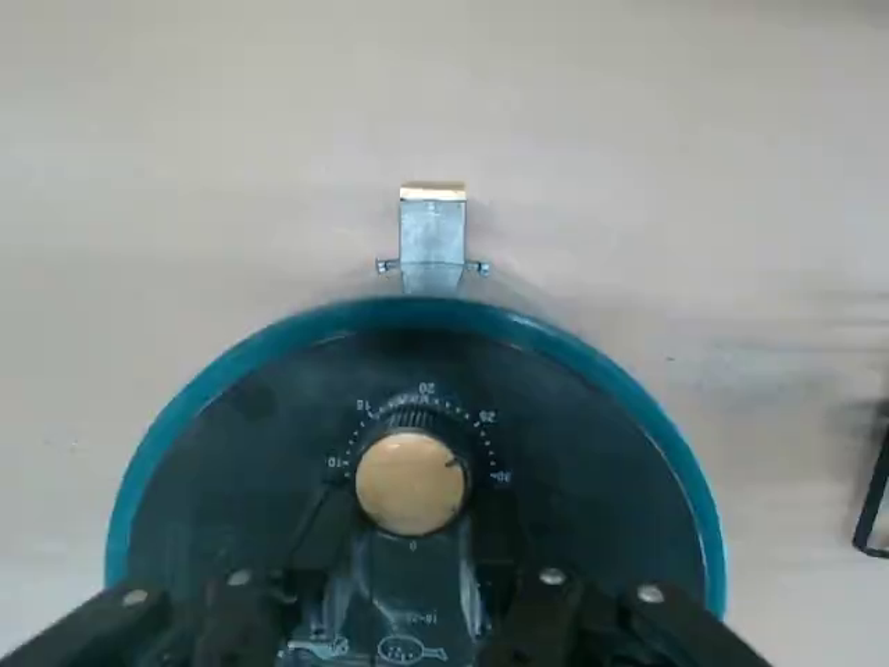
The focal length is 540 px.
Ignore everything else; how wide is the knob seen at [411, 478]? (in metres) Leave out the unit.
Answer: 0.031
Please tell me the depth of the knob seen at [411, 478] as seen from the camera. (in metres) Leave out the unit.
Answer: 0.149
